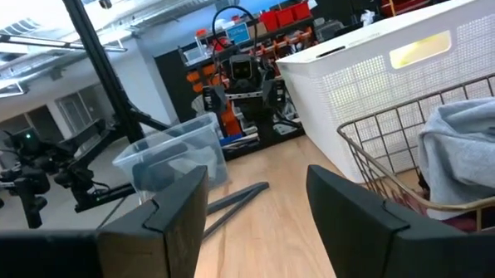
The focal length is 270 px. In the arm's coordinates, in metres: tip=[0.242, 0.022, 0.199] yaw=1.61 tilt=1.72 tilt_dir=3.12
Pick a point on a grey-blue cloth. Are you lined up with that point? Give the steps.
Grey-blue cloth: pixel (457, 135)
Where the gripper would land if lowered straight down: below the picture
Offset right in the picture ≈ 0.176 m
Offset up in the picture ≈ 0.132 m
Picture right, in the arm's axes = (cos(yaw), sin(yaw)) = (cos(1.61), sin(1.61)) = (-0.039, 0.999)
Picture up, in the arm's axes = (-sin(yaw), cos(yaw)) = (-0.999, -0.039)
Move = offset right × picture right + offset up × picture up = 0.176 × (-0.039, 0.999) + 0.132 × (-0.999, -0.039) = (-0.139, 0.171) m
New position = tip + move = (0.242, 0.022) + (-0.139, 0.171) = (0.103, 0.193) m
Length of the move = √((-0.139)² + 0.171²) = 0.220 m
Lined up (within 0.02 m)? 0.220 ≥ 0.02, so no
